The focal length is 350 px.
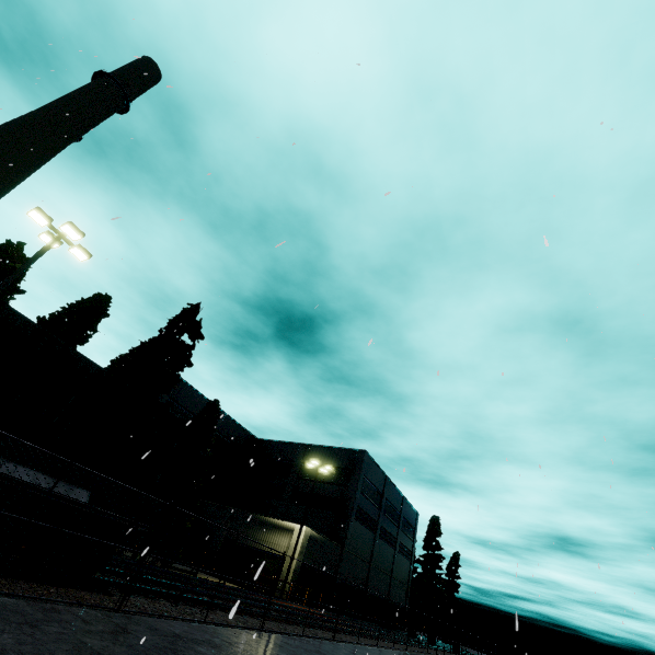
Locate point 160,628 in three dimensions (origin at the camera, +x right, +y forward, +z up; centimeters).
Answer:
(-316, 655, -579)

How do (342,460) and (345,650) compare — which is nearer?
(345,650)

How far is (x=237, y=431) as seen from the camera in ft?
146

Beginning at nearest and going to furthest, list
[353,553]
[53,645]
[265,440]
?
[53,645]
[353,553]
[265,440]

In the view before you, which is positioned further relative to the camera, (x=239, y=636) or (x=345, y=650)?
(x=345, y=650)

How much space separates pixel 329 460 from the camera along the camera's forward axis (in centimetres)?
4085

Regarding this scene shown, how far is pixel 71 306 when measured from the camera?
27.1 metres

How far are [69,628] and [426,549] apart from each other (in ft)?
253

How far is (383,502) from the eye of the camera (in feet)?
141

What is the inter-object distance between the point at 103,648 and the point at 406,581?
2242 inches

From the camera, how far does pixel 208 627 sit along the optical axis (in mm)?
8058

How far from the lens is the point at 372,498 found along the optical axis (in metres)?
41.0

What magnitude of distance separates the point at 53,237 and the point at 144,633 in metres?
15.2

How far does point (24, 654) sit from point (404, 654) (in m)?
19.7

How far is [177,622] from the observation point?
748cm

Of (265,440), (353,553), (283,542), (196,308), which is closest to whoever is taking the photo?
(196,308)

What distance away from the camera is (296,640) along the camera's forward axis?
10.3 m

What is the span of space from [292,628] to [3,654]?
12119mm

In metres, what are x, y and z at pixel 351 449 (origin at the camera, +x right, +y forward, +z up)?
(2.85, 40.58, -14.80)

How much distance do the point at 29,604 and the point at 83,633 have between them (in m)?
1.29

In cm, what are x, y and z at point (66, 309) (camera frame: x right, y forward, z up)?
(-1994, 2745, 106)

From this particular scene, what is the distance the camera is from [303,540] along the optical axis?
2814cm

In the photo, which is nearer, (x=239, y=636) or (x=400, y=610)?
(x=239, y=636)
